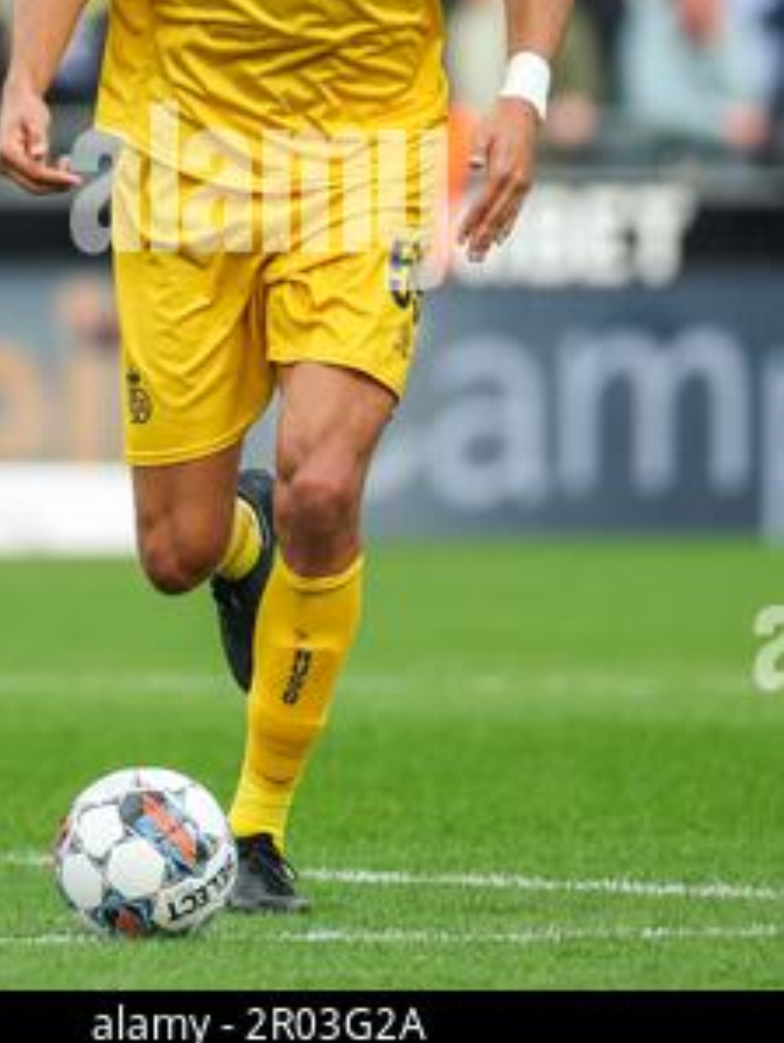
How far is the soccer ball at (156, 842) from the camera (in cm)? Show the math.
Opposite edges: (55, 852), (236, 852)
Actual size: about 31.7 cm
Apparent size = 236 - 55 = 181 px
Focal length: about 4150 px
Distance from the camera = focal length * actual size / apparent size = 4150 * 31.7 / 181 = 726.8 cm
